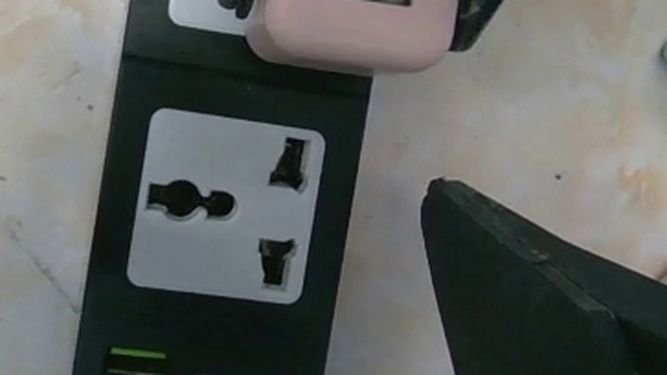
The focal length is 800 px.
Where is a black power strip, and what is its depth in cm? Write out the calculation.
Pixel: (199, 366)
Endpoints: (107, 144), (354, 183)
Span in the image = sqrt((354 - 107)^2 + (183 - 144)^2) = 250 px
Physical span: about 4.8 cm
Distance from the camera = focal length * physical span / span in the image = 800 * 4.8 / 250 = 15.4 cm
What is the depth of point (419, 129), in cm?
18.6
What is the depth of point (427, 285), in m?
0.188
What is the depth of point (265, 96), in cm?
15.1
